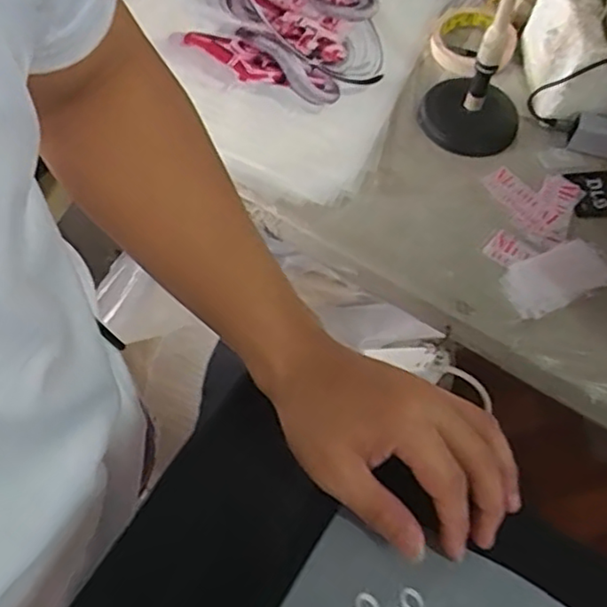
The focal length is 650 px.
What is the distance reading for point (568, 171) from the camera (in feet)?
2.247

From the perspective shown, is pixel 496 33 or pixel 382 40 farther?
pixel 382 40

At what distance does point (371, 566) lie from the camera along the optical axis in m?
0.364

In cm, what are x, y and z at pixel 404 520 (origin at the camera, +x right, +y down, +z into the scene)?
(5.3, 11.3, 35.0)

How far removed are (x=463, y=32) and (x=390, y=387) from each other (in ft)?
1.994

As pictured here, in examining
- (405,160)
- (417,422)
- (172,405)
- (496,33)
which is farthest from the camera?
(172,405)

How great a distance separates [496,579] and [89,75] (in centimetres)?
35.2

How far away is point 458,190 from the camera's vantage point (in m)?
0.678

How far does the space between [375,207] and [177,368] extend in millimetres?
383

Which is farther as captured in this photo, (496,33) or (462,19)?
(462,19)

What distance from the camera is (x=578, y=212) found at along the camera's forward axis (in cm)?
66.7

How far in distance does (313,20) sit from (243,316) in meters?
0.552

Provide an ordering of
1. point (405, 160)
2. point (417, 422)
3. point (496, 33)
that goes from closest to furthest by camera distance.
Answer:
1. point (417, 422)
2. point (496, 33)
3. point (405, 160)

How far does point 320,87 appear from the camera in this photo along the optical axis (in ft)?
2.382

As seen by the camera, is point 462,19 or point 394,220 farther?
point 462,19

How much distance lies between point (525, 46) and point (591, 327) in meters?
0.356

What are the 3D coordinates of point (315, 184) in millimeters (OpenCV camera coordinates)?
(12, -124, 664)

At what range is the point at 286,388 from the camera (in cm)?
36.8

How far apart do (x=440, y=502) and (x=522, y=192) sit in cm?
42.6

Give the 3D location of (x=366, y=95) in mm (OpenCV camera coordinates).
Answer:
(73, -239, 730)

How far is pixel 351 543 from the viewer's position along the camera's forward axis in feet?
1.211

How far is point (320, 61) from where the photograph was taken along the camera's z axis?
74.9 centimetres

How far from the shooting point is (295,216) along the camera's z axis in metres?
0.627
